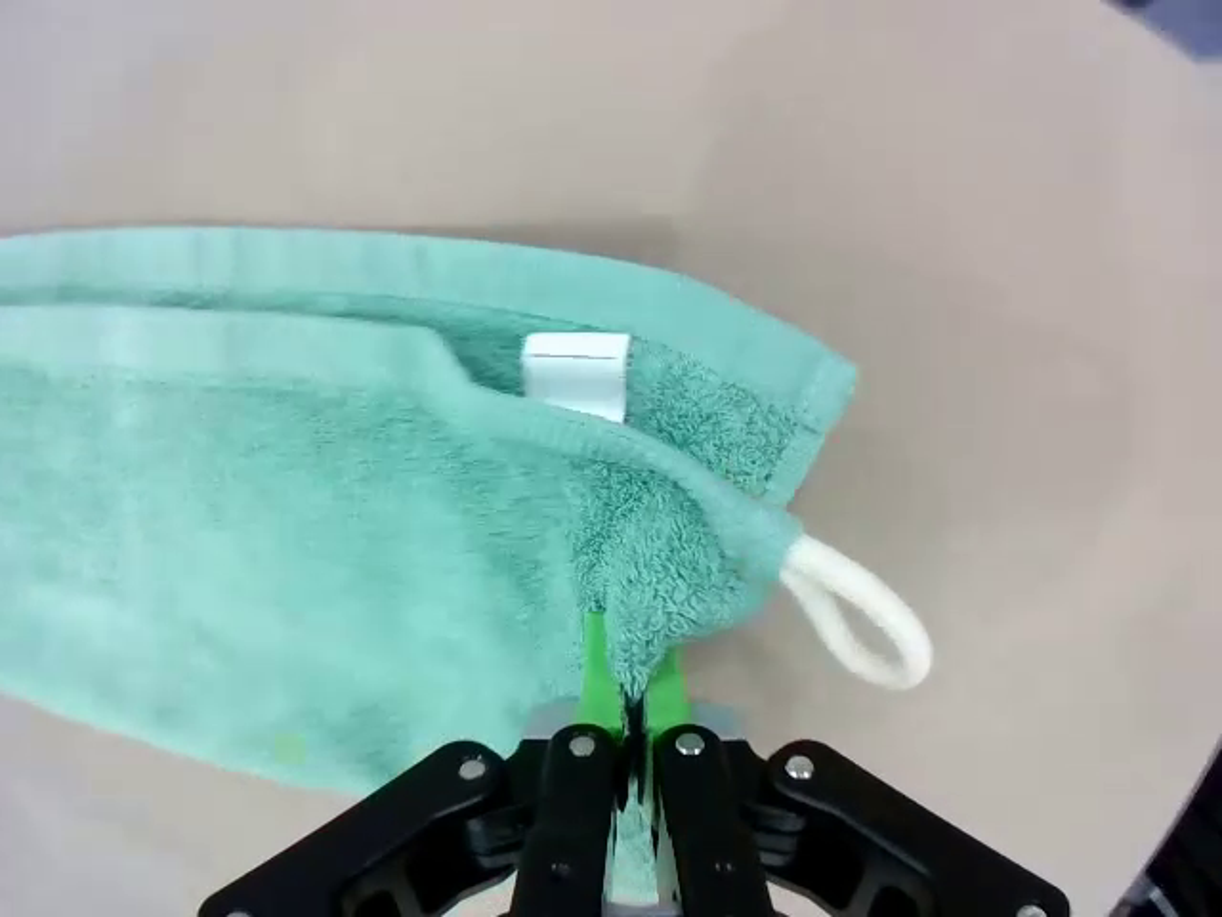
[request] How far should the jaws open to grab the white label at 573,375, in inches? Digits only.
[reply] 0.9
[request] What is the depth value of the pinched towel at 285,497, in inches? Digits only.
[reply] 6.8
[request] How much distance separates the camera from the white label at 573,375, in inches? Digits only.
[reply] 6.2
